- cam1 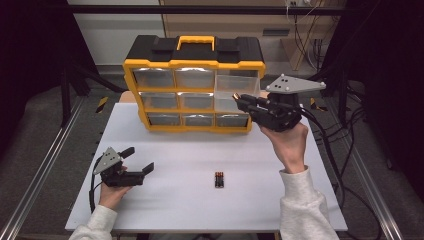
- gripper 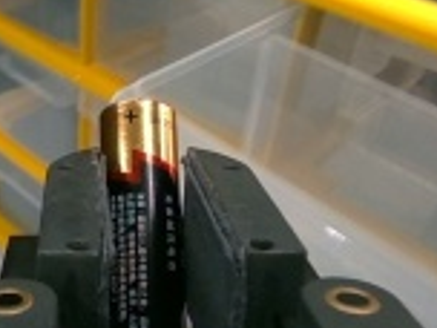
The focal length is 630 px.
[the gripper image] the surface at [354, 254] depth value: 0.248 meters
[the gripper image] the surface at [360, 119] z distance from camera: 0.224 meters
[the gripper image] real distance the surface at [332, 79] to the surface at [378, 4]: 0.030 meters
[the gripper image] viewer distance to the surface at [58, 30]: 0.351 meters
